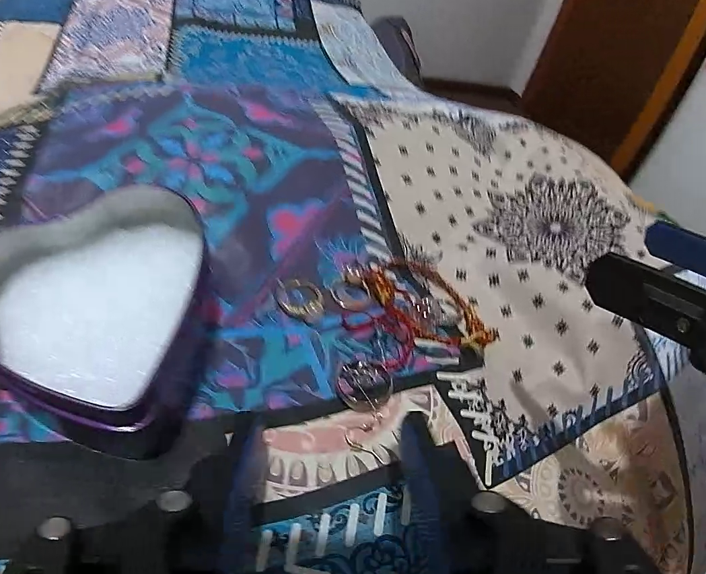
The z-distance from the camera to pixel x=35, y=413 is 10.9cm.
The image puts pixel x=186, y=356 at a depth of 11.9cm.
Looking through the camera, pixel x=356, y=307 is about 19.0cm away.
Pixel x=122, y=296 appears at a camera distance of 12.2cm.
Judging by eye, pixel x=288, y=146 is 22.4cm from the camera.
